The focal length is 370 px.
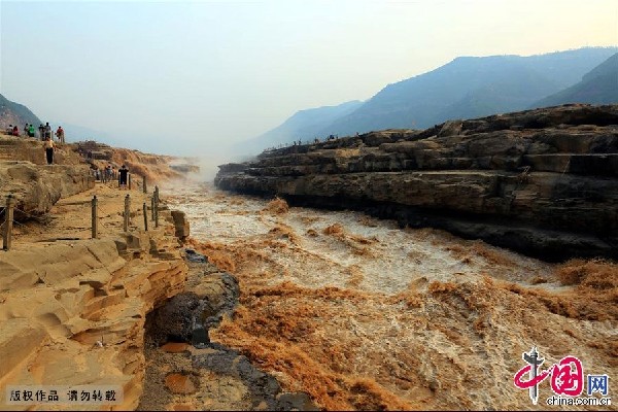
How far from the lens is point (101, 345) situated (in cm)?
735

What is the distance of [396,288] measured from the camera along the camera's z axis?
1531 centimetres

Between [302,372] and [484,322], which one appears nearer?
[302,372]

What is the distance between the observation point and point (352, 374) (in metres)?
9.43

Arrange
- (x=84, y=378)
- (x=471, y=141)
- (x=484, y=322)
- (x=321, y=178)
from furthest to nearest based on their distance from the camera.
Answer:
(x=321, y=178)
(x=471, y=141)
(x=484, y=322)
(x=84, y=378)

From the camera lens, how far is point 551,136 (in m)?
20.6

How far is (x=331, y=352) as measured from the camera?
10.2 metres

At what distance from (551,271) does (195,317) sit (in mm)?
15648

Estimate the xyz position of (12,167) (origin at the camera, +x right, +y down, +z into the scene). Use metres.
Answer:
(-9.43, -1.23, 11.82)

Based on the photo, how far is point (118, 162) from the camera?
5788 centimetres

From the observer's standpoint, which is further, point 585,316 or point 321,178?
point 321,178

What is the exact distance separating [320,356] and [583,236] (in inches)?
580

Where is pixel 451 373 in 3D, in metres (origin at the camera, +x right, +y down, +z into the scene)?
(3.65, 4.28, 9.50)

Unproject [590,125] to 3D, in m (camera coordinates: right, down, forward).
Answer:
(15.93, -4.57, 20.98)

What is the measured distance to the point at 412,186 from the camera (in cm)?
2489

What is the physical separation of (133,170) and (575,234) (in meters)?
58.6

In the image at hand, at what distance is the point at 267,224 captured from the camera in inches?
1085

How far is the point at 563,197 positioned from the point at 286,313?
49.0 feet

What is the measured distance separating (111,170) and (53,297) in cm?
3319

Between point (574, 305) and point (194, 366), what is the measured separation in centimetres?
1267

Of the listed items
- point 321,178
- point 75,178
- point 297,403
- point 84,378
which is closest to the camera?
point 84,378

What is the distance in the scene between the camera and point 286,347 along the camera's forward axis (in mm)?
10258

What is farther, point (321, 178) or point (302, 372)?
point (321, 178)
